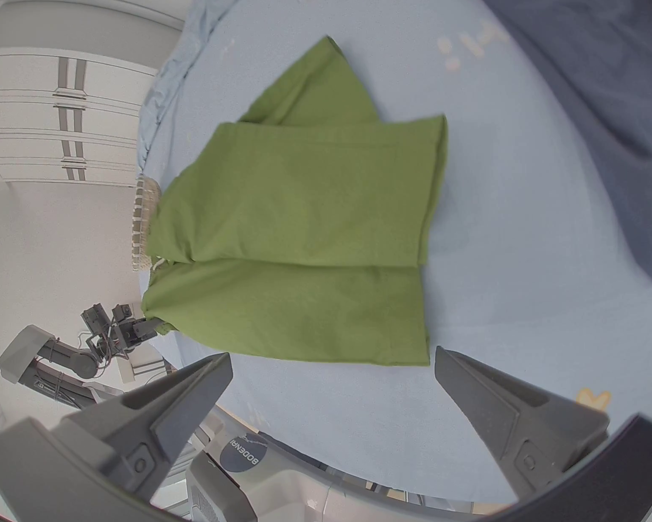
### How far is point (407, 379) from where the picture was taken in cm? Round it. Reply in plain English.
The depth is 13 cm.

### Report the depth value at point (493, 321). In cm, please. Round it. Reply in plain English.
Looks like 10 cm.

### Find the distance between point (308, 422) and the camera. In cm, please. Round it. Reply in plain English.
Somewhere near 20 cm.

